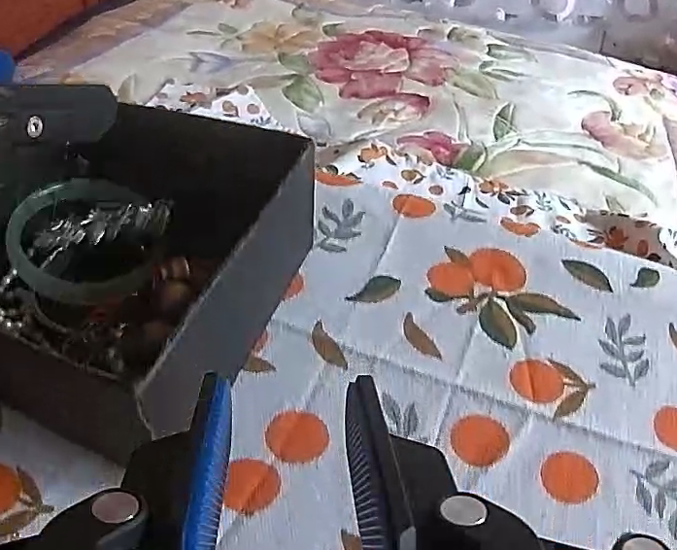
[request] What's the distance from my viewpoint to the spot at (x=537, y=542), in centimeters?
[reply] I'd say 7.5 centimetres.
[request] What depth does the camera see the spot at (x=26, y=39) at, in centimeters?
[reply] It's roughly 105.8 centimetres from the lens.
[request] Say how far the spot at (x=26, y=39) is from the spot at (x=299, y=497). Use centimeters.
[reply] Roughly 121.8 centimetres.
